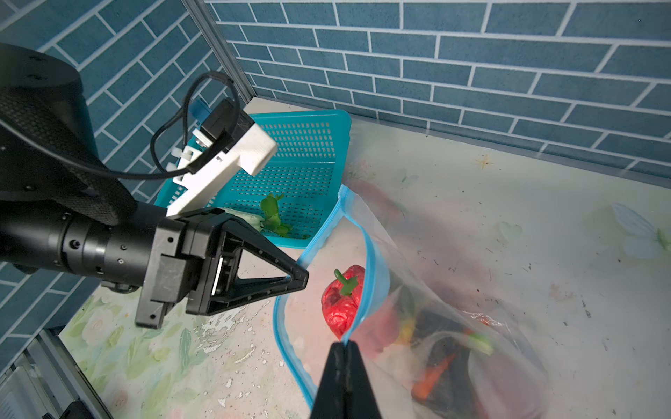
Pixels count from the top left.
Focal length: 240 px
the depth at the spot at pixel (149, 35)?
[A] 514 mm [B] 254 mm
A
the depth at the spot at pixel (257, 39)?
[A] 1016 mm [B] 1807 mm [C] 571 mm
C
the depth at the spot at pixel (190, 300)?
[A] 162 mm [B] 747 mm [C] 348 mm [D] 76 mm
A
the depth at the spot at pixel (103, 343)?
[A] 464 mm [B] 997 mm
A
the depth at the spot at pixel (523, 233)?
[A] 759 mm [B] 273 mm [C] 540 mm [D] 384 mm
D
